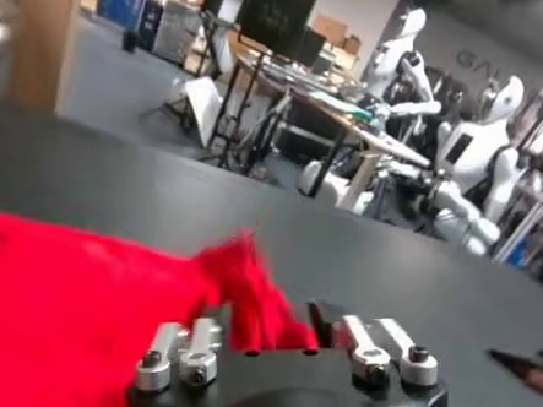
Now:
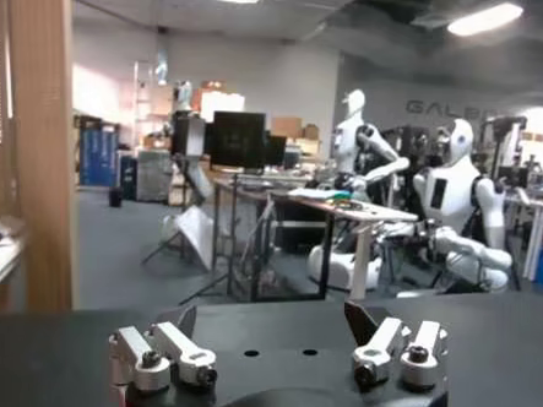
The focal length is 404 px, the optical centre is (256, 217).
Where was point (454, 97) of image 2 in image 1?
[509, 63]
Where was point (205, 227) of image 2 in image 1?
[212, 102]
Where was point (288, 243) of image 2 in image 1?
[289, 148]
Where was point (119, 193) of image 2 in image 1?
[135, 37]
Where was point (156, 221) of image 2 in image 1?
[165, 79]
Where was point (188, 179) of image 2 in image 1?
[210, 46]
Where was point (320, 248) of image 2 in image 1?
[319, 163]
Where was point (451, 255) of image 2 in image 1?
[444, 212]
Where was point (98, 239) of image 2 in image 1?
[100, 77]
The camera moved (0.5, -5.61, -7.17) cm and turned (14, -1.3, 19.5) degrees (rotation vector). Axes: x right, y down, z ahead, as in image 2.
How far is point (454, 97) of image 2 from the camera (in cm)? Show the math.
Match in image 1: (509, 63)
Lens distortion: small
Corrected for the turn = (509, 63) rotated by (-14, 1.3, -19.5) degrees = (455, 95)
Disparity in y = 95 − 97 = -2 px, too small to triangulate
Depth ≈ 688.2 cm
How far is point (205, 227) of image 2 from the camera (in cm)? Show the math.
Match in image 1: (212, 102)
Lens distortion: small
Corrected for the turn = (212, 102) rotated by (-14, 1.3, -19.5) degrees = (204, 221)
Disparity in y = 221 − 227 = -6 px, too small to triangulate
Depth ≈ 356.4 cm
